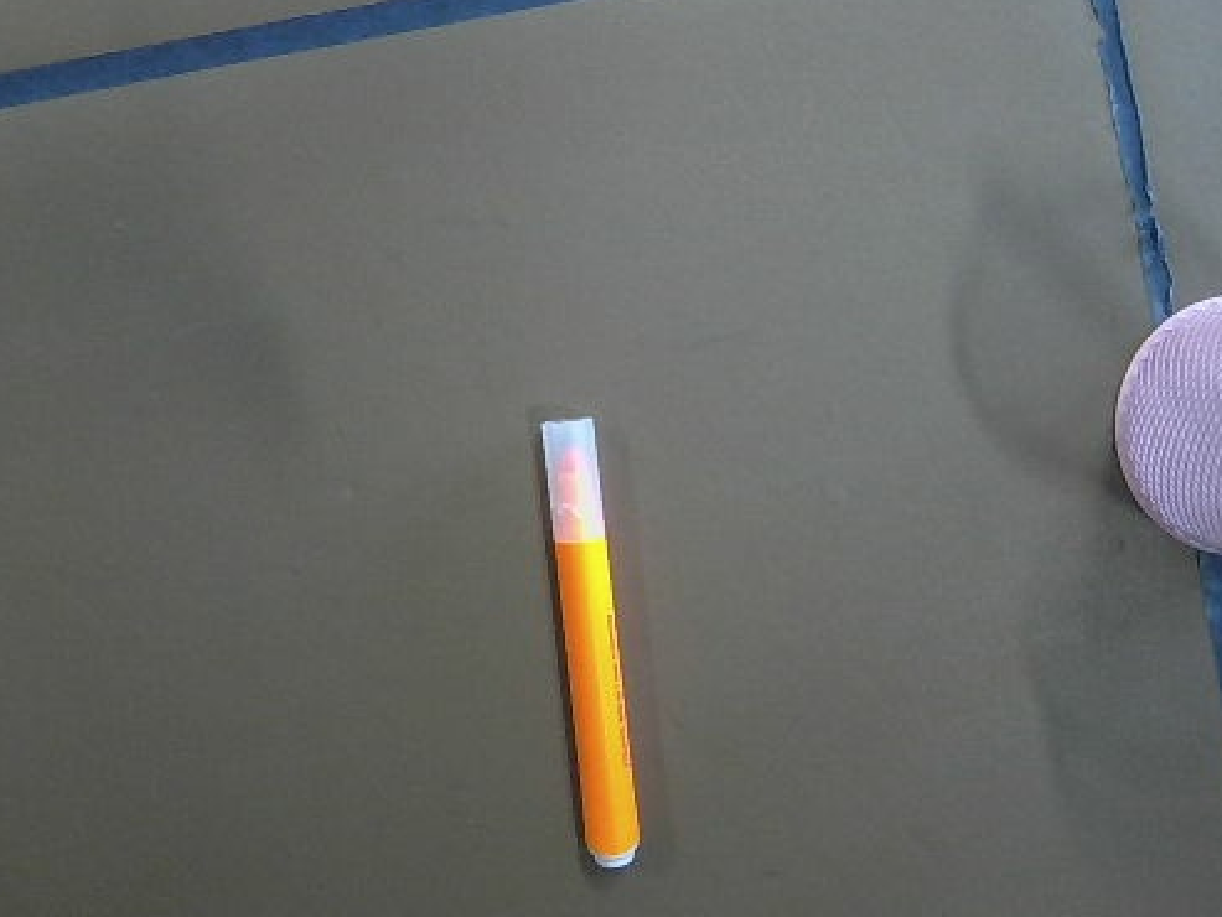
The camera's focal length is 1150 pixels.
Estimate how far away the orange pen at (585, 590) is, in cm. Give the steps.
Actual span ≈ 13.3 cm
Opposite edges: (568, 423), (615, 869)
Span in the image = sqrt((615 - 568)^2 + (869 - 423)^2) = 448 px
Distance = focal length * actual span / span in the image = 1150 * 13.3 / 448 = 34.1 cm
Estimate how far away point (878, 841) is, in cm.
35.6
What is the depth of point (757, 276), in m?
0.354
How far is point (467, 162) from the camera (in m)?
0.348
